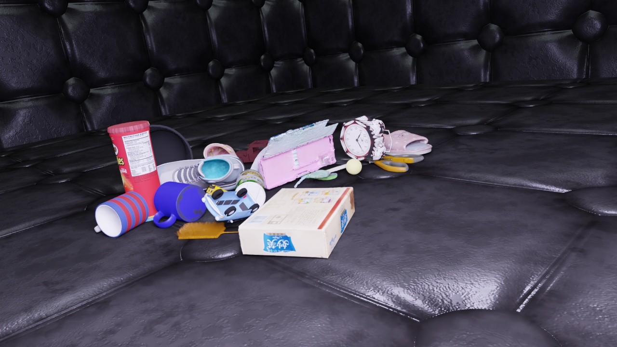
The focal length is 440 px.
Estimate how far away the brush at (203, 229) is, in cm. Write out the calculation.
Opposite edges: (177, 233), (237, 231)
Physical size parallel to the image plane ≈ 11.8 cm
Size in pixels = sqrt((237 - 177)^2 + (233 - 231)^2) = 60 px
Distance = focal length * physical size / size in pixels = 440 * 11.8 / 60 = 86.5 cm
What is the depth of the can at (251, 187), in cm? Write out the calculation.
Opposite edges: (236, 180), (265, 197)
Physical size parallel to the image plane ≈ 7.7 cm
Size in pixels = sqrt((265 - 236)^2 + (197 - 180)^2) = 34 px
Distance = focal length * physical size / size in pixels = 440 * 7.7 / 34 = 99.6 cm
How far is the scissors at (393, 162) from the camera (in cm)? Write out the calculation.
Opposite edges: (371, 161), (421, 161)
Physical size parallel to the image plane ≈ 13.4 cm
Size in pixels = 421 - 371 = 50 px
Distance = focal length * physical size / size in pixels = 440 * 13.4 / 50 = 117.9 cm
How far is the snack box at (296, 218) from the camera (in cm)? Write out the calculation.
Opposite edges: (240, 224), (349, 222)
Physical size parallel to the image plane ≈ 19.9 cm
Size in pixels = sqrt((349 - 240)^2 + (224 - 222)^2) = 109 px
Distance = focal length * physical size / size in pixels = 440 * 19.9 / 109 = 80.3 cm
